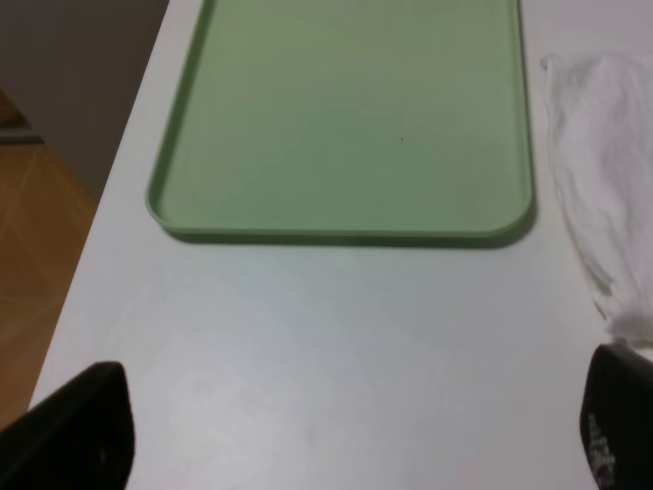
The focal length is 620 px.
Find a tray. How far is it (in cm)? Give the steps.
Location: (347, 123)
Edges: (168, 123), (526, 123)
Size in the image = 526 - 168 = 358 px
Actual size: about 25.5 cm
Distance = focal length * actual size / size in the image = 620 * 25.5 / 358 = 44.2 cm
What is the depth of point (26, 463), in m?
0.09
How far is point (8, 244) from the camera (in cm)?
152.9
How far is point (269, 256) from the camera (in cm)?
39.8
